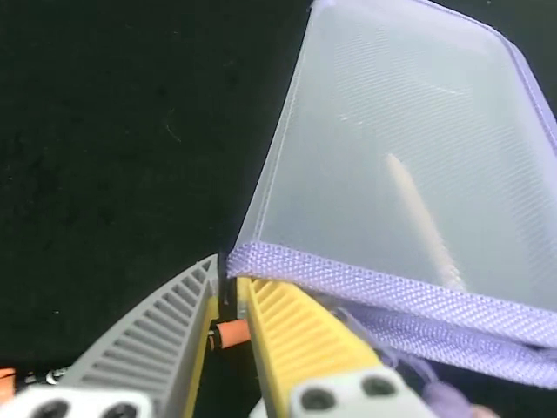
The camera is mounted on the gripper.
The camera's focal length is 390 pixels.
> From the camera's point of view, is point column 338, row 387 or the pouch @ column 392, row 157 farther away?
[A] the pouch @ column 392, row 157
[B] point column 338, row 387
[A]
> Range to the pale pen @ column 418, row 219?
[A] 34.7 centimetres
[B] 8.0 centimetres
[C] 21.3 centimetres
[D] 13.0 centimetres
[C]
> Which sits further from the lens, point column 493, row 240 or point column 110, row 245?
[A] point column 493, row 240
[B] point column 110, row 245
[A]
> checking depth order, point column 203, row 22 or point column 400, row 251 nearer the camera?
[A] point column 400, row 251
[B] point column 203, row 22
[A]
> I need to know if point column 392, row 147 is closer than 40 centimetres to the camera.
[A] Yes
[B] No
[A]
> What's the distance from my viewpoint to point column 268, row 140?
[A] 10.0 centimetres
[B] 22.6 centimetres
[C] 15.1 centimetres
[B]
